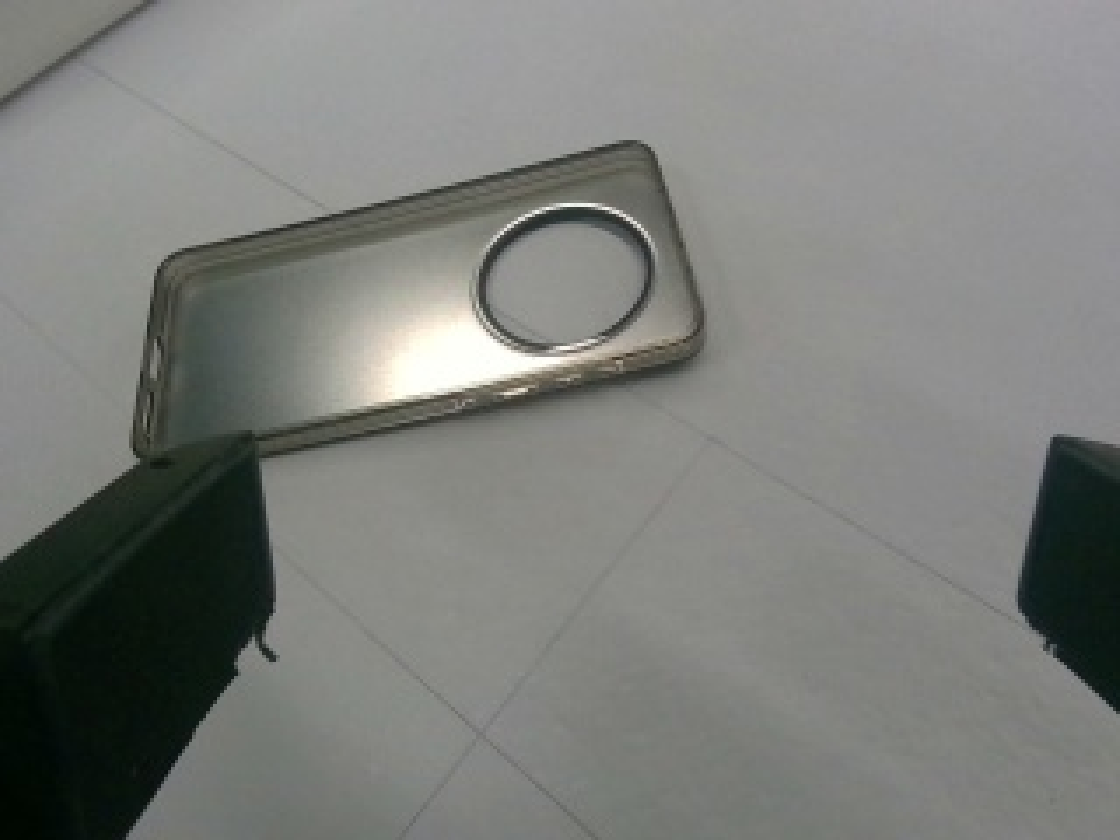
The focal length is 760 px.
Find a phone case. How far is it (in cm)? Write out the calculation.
Position in the image: (414, 295)
Edges: (142, 378), (682, 245)
Apparent size = sqrt((682 - 142)**2 + (378 - 245)**2) = 556 px
Physical size ~ 17.3 cm
Distance from the camera = focal length * physical size / apparent size = 760 * 17.3 / 556 = 23.6 cm
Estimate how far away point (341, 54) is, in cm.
30.2
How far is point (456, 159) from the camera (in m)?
0.265
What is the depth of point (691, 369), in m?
0.213
